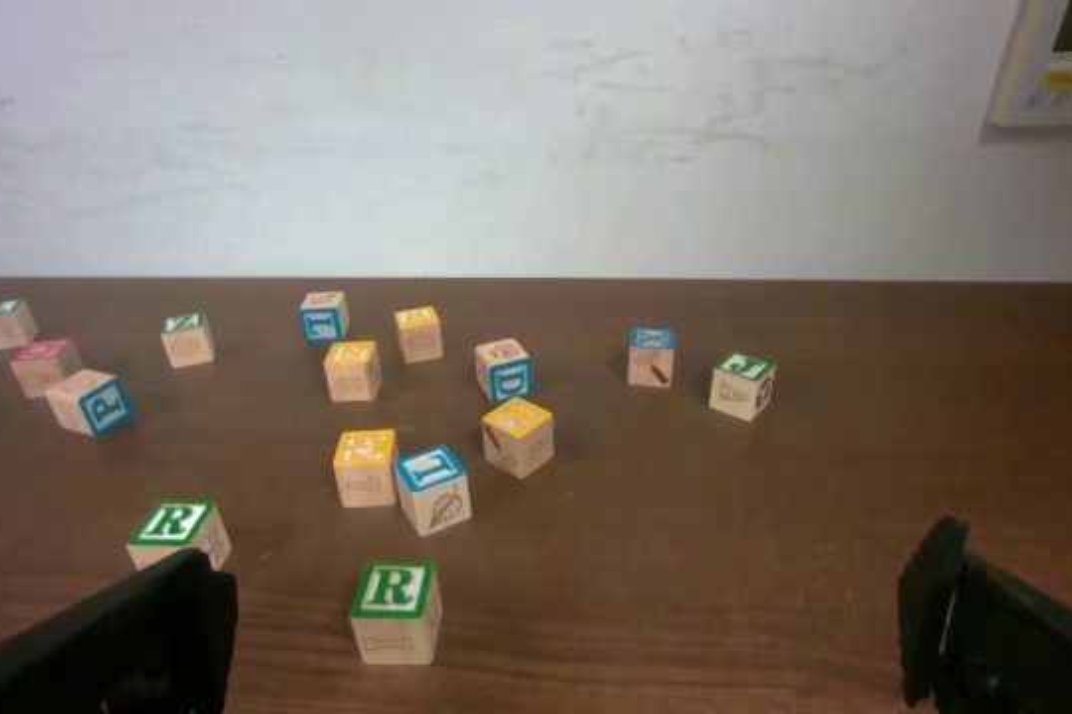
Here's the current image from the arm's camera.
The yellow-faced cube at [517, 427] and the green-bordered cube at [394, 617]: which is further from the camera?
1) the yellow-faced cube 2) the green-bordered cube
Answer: 1)
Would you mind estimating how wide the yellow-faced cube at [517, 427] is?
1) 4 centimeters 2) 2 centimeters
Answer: 1)
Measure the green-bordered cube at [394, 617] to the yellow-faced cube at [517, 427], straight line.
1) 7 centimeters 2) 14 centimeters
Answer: 2)
